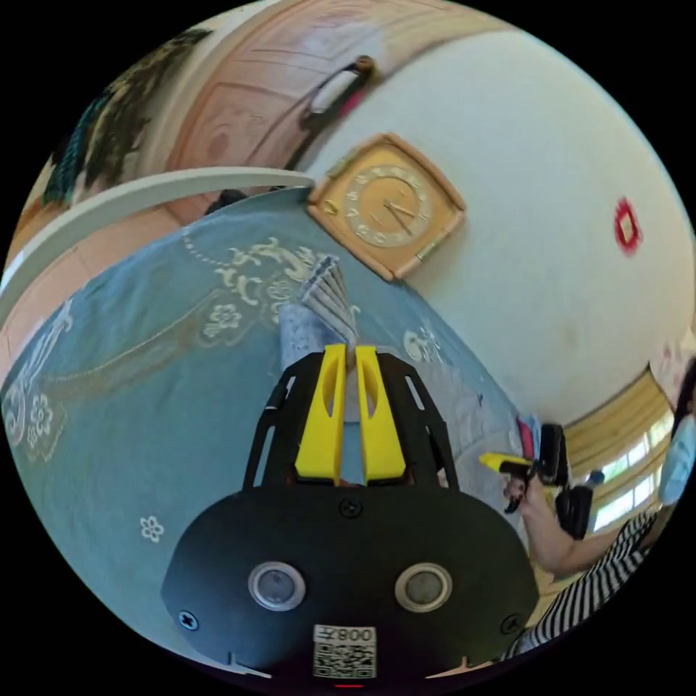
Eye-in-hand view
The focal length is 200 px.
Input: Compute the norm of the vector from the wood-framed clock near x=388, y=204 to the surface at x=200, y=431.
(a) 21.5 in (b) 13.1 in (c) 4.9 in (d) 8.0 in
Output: (a)
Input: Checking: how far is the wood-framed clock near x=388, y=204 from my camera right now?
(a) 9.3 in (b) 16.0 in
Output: (b)
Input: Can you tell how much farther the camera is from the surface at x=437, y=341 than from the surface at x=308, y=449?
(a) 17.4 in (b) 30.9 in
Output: (a)
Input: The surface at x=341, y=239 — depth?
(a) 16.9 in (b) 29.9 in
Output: (a)
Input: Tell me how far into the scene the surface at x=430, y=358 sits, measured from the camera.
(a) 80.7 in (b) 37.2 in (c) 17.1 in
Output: (c)
